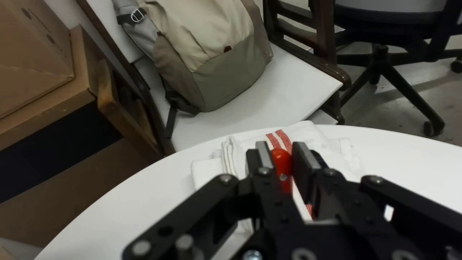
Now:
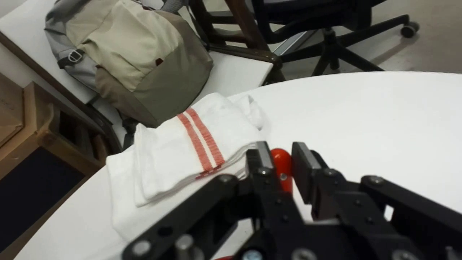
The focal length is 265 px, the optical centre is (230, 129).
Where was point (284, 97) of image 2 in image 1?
[382, 148]
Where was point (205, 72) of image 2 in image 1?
[263, 66]
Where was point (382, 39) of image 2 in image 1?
[429, 66]
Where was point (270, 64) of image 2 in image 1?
[340, 83]
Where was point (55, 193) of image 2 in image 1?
[89, 149]
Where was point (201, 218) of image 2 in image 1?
on the gripper
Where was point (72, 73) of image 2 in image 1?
[129, 32]
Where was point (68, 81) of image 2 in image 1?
[120, 37]
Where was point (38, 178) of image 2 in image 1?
[78, 133]
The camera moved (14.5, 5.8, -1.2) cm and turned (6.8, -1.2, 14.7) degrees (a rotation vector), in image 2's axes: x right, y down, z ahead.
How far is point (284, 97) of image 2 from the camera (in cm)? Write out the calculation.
Same point in image 1: (382, 148)
Lens distortion: small
With the camera's turn undone = (382, 148) rotated by (-6.8, 1.2, -14.7) degrees = (394, 139)
Disparity in x = 394 − 284 = 110 px
Pixels from centre = 394 − 230 = 164 px
Depth = (focal length × move right − pixels from centre × move ahead) / disparity = (265 × 14.5 − 164 × (-1.2)) / 110 = (3842.5 − (-196.8)) / 110 = 4039.3 / 110 = 36.7 cm
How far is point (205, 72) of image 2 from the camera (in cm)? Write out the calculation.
Same point in image 1: (263, 66)
Lens distortion: small
With the camera's turn undone = (263, 66) rotated by (-6.8, 1.2, -14.7) degrees = (255, 91)
Disparity in x = 255 − 205 = 50 px
Pixels from centre = 255 − 230 = 25 px
Depth = (focal length × move right − pixels from centre × move ahead) / disparity = (265 × 14.5 − 25 × (-1.2)) / 50 = (3842.5 − (-30)) / 50 = 3872.5 / 50 = 77.5 cm
